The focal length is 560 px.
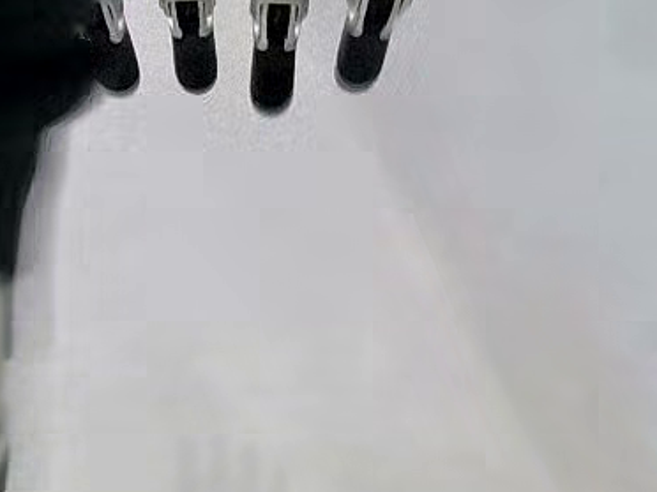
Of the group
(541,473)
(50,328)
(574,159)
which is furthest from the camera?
(541,473)

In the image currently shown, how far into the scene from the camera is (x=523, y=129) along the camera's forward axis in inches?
19.38

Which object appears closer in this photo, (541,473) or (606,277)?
(606,277)

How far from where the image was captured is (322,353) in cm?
51.7

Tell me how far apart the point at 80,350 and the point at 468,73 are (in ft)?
1.24

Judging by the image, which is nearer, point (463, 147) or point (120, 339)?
point (120, 339)

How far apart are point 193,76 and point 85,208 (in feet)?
0.74

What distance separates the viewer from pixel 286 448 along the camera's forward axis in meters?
0.49

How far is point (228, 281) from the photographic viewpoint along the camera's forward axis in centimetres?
45.3

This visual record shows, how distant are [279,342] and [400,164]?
0.22 m

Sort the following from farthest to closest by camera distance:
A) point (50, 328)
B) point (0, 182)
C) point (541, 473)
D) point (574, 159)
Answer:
point (541, 473)
point (574, 159)
point (50, 328)
point (0, 182)

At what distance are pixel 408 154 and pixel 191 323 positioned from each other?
0.29 metres

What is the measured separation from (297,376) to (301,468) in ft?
0.26

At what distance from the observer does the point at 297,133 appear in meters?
0.49

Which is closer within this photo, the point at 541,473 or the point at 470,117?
the point at 470,117

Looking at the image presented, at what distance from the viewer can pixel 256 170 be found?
1.535 feet

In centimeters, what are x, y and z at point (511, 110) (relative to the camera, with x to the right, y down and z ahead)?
(14.7, -11.3, 48.7)

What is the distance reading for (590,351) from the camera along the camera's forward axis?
23.93 inches

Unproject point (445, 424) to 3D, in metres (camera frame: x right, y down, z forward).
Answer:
(0.117, 0.183, 0.626)

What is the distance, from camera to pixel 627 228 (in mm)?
495

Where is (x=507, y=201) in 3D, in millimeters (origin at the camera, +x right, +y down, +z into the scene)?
(161, -42, 551)

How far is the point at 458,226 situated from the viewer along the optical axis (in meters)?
0.61

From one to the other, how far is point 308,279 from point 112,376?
190mm
